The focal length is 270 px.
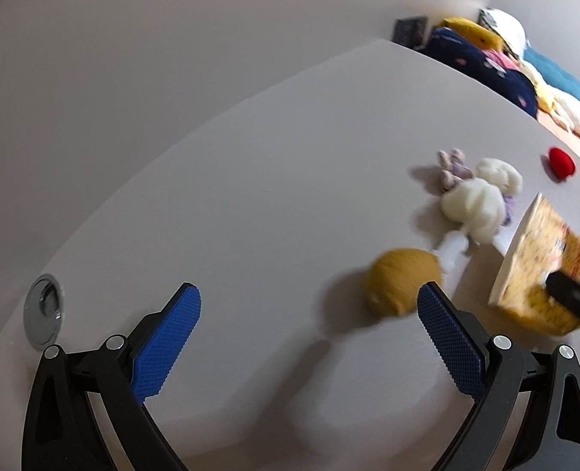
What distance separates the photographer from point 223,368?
131 mm

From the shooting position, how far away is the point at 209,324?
0.143 metres

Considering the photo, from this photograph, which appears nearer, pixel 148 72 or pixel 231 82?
pixel 148 72

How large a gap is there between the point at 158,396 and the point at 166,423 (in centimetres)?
1.7

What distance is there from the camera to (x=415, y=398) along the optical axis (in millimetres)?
116

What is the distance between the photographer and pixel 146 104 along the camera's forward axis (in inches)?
6.65

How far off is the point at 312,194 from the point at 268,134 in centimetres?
7.7

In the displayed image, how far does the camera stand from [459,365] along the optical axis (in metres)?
0.067

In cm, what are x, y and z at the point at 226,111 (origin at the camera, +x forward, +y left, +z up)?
(23.9, 6.5, 12.1)

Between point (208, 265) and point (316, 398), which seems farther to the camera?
point (208, 265)

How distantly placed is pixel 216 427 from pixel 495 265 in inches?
8.34

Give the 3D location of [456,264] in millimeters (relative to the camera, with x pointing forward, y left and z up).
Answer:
(155, -113, -22)

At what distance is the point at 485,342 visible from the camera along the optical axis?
0.062 metres

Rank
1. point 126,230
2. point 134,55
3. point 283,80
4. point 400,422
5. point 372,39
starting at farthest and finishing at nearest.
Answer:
point 372,39 → point 283,80 → point 126,230 → point 134,55 → point 400,422

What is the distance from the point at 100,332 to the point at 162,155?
0.513ft

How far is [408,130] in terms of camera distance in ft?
0.727

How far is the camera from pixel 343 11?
0.247 metres

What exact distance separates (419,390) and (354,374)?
0.133 feet

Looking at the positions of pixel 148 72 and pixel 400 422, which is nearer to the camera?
pixel 400 422

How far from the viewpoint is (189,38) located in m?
0.155

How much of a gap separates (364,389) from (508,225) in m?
0.175

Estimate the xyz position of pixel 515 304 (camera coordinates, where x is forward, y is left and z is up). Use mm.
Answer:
(108, -128, -44)

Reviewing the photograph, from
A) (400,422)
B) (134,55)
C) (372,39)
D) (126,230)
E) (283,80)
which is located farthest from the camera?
(372,39)
